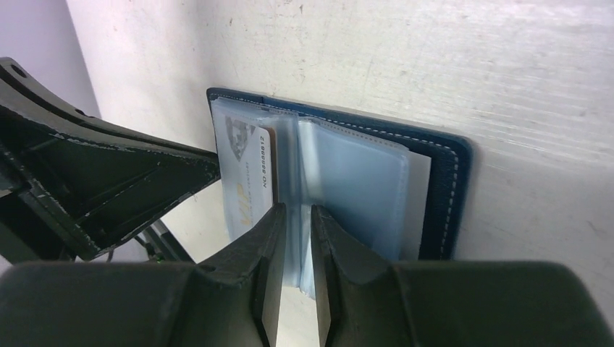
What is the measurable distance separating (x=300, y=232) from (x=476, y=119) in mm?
92

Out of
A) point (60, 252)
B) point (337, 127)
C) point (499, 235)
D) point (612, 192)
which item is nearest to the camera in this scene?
point (612, 192)

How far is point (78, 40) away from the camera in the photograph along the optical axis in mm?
477

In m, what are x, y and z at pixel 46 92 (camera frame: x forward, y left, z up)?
(0.167, 0.139, 0.044)

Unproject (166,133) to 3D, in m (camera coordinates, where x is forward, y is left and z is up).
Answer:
(0.297, 0.131, 0.038)

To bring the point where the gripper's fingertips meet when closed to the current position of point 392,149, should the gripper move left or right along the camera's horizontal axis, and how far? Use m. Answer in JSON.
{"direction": "right", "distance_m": 0.033}

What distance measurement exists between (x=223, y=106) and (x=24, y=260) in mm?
117

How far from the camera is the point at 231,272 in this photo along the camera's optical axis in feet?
0.230

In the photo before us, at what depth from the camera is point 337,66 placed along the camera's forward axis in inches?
4.65

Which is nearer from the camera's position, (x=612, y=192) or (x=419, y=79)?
(x=612, y=192)

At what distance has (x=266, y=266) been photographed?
84 mm

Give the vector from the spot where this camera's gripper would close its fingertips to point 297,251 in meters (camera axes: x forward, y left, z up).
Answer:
(0.006, 0.000, -0.021)

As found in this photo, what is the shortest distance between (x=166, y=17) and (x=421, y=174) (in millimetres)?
207

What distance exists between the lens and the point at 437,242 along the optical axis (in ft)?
0.345

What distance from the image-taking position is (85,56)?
47.7cm

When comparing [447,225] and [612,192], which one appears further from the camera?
[447,225]

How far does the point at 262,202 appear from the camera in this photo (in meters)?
0.156

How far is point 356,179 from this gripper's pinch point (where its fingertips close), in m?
0.041

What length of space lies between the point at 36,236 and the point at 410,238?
16.9 centimetres

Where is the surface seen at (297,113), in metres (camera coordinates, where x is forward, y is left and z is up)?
(0.142, 0.003, 0.027)

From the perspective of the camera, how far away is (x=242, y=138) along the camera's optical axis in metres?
0.155

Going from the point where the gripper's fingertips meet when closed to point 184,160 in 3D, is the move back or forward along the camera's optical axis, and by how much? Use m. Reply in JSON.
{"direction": "forward", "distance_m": 0.033}

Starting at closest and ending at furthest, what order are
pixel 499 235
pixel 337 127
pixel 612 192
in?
pixel 612 192 < pixel 499 235 < pixel 337 127

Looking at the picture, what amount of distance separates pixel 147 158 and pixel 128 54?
198mm

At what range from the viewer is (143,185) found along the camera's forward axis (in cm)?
17.5

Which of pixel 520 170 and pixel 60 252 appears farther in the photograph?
pixel 60 252

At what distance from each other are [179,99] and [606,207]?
0.250 metres
